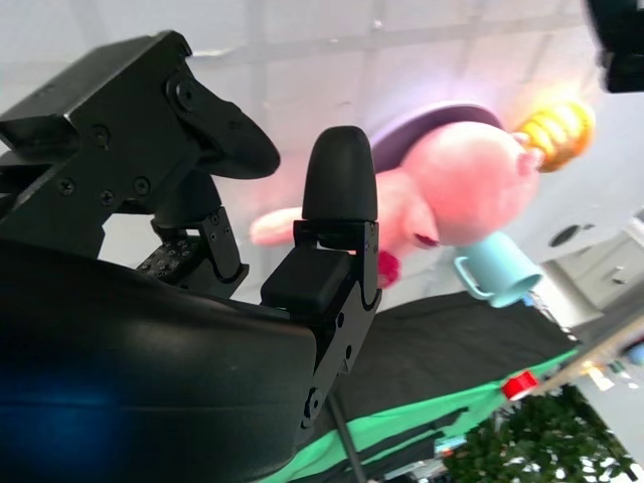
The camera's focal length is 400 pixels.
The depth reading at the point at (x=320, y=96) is 30 centimeters.
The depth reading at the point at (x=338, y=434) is 85 centimeters.
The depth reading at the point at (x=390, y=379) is 92 centimeters.
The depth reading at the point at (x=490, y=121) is 37 centimeters.
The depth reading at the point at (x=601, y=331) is 184 centimeters.
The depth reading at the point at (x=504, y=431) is 381 centimeters.
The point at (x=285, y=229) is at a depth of 36 centimeters.
